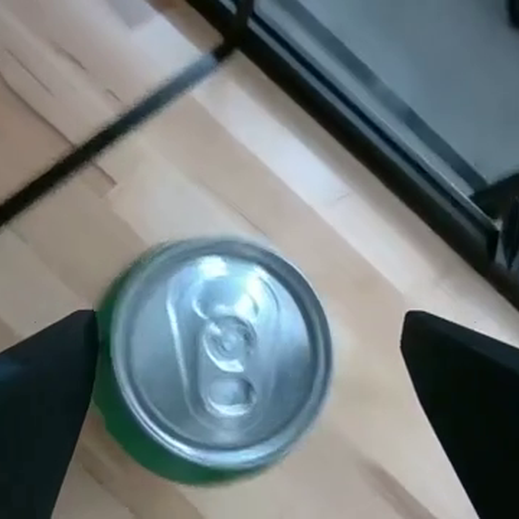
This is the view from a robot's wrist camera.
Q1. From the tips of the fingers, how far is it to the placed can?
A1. Roughly 1.6 cm

